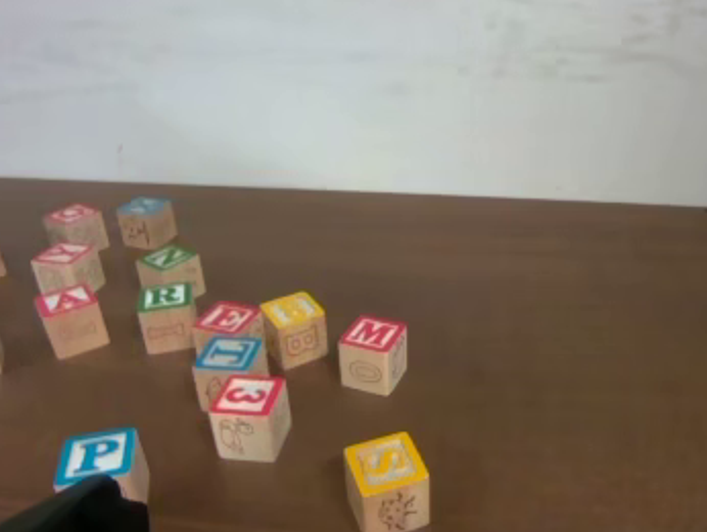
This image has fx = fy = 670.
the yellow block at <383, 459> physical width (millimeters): 30
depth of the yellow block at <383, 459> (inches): 11.6
